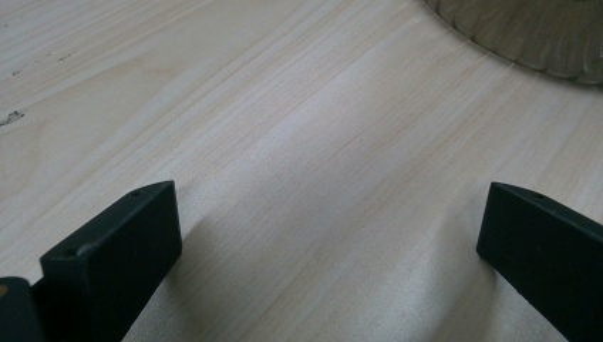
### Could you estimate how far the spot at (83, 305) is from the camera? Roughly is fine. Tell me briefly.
Along the camera's viewing axis, the spot at (83, 305) is 5 centimeters out.

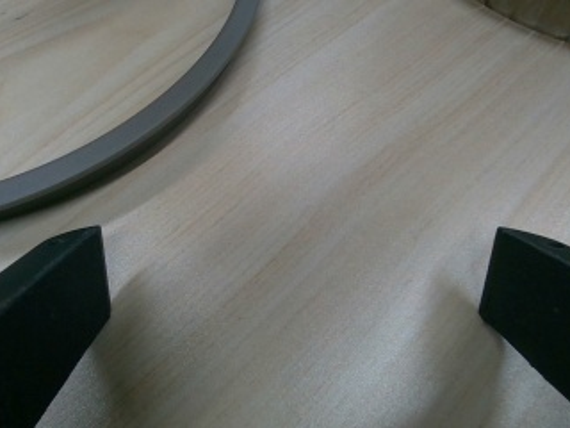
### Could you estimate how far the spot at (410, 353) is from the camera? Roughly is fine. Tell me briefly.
Along the camera's viewing axis, the spot at (410, 353) is 10 centimeters out.

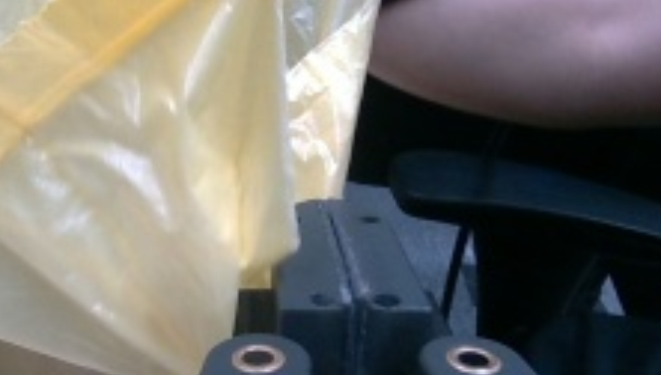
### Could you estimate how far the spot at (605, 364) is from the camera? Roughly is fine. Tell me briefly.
Along the camera's viewing axis, the spot at (605, 364) is 39 centimeters out.

